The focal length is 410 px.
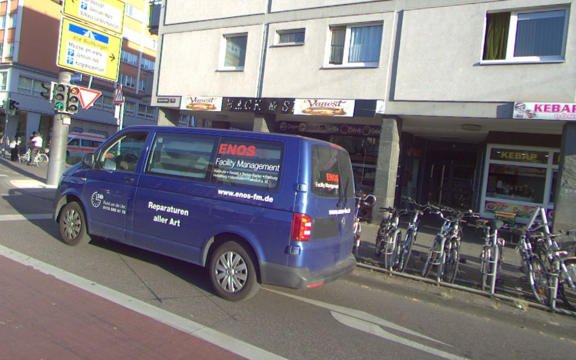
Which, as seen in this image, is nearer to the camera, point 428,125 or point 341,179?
point 341,179

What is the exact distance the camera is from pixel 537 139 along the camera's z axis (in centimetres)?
1227

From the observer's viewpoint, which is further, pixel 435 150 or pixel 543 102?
pixel 435 150

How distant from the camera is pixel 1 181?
12.4m

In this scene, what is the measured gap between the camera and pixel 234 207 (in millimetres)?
4603

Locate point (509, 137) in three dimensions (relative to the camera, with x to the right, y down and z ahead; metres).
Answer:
(6.60, -1.24, 12.61)

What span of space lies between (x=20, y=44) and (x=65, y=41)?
33673 millimetres

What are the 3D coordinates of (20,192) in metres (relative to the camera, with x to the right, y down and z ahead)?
(-7.40, 0.34, 10.78)

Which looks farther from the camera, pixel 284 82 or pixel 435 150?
pixel 435 150

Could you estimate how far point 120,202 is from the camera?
543 centimetres

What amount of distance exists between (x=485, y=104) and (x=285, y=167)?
8120mm

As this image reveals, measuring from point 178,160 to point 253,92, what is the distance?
29.6ft

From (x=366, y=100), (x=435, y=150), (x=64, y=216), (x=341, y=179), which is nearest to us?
(x=341, y=179)

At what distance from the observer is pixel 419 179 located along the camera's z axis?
653 inches

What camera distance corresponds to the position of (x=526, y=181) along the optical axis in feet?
55.5

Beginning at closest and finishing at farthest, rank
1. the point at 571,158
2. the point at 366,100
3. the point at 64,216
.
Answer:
the point at 64,216 → the point at 571,158 → the point at 366,100

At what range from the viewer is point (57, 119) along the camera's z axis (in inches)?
1767

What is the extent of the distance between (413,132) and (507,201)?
364cm

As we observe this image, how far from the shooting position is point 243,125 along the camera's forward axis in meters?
20.5

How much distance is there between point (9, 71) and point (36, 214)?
126ft

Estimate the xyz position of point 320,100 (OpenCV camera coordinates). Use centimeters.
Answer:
(100, -240, 1268)

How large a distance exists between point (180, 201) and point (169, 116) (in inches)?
481

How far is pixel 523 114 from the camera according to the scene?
1012cm
